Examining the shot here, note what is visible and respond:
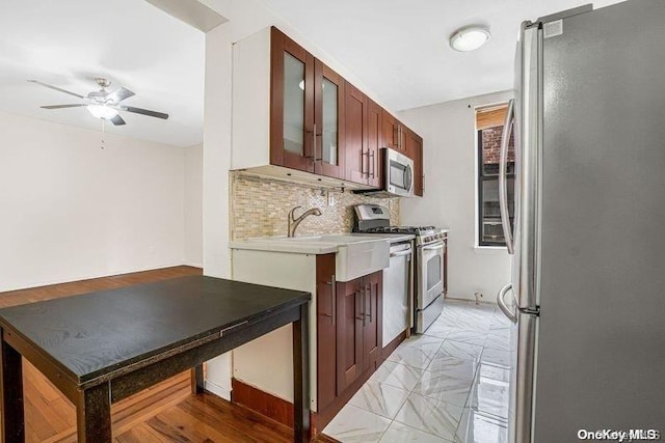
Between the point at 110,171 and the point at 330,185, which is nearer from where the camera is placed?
the point at 330,185

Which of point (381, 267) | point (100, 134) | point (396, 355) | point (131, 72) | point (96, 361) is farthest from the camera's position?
point (100, 134)

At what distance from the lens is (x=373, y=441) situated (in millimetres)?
1433

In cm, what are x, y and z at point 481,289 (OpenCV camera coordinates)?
(181, 83, 361)

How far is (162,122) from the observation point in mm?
4715

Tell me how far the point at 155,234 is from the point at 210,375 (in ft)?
16.4

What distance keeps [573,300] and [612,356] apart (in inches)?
7.0

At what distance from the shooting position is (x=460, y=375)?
2.02 metres

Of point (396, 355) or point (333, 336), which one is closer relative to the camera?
point (333, 336)

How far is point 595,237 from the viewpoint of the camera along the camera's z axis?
0.83m

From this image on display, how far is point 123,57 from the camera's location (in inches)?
110

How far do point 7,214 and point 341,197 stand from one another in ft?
16.0

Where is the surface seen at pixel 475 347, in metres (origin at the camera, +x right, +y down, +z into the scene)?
(1.18, 1.04, 2.45)

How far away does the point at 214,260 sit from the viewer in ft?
6.00

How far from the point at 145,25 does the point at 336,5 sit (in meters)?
1.52

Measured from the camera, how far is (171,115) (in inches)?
174

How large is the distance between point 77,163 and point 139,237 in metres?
1.58

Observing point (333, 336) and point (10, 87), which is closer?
point (333, 336)

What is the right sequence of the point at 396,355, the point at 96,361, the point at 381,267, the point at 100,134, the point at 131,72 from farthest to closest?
the point at 100,134 → the point at 131,72 → the point at 396,355 → the point at 381,267 → the point at 96,361

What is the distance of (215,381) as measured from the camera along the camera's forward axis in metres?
1.81

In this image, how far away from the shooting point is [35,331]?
0.88 meters

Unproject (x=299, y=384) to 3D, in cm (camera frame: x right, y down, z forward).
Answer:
(-15, 73, 132)

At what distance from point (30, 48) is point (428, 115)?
13.6 feet
